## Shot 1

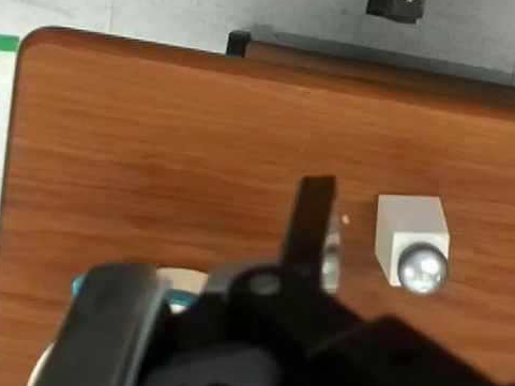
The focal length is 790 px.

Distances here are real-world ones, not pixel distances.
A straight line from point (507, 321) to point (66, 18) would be 89 cm long.
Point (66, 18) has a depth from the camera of 118 cm.
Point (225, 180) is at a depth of 46 cm.
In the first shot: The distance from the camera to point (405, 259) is 39 cm.
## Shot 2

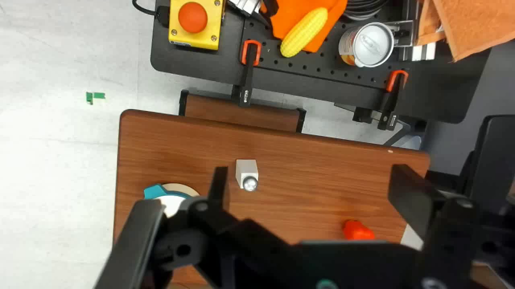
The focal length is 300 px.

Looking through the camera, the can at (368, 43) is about 44 cm away.
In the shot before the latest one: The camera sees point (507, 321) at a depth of 46 cm.
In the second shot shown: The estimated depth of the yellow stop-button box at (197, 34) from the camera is 42 cm.
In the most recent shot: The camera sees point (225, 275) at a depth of 10 cm.
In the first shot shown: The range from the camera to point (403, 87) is 45 cm.
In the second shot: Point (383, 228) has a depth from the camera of 63 cm.
